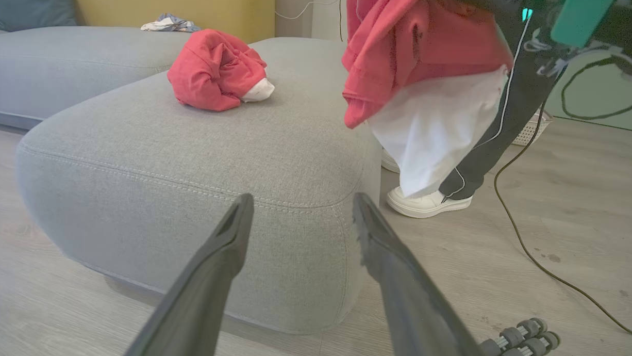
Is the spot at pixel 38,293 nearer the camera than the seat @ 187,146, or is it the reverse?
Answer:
The seat @ 187,146.
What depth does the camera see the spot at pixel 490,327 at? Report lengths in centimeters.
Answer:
52.0 centimeters.
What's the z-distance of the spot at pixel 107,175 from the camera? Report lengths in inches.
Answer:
11.8 inches.
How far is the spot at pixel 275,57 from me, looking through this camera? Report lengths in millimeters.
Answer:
682 millimeters.
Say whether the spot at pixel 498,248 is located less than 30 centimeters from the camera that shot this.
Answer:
No.
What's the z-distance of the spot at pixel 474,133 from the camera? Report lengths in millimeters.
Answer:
227 millimeters.
